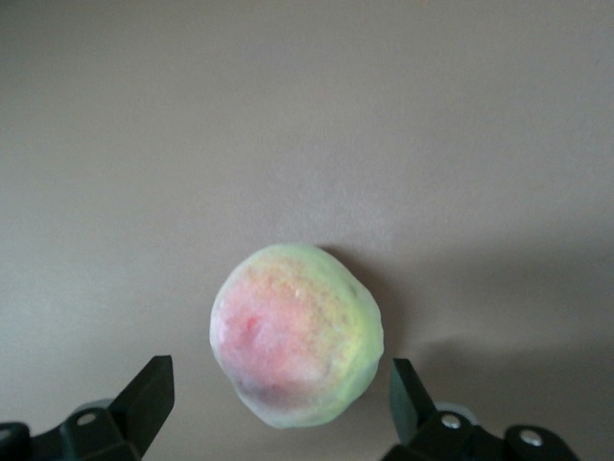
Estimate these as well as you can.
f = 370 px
- How wide should I open the fingers to get around the peach? I need it in cm. Number only.
= 7.6
- What depth would a depth sensor at the camera report for the peach? I need it in cm. Number only.
= 14.6
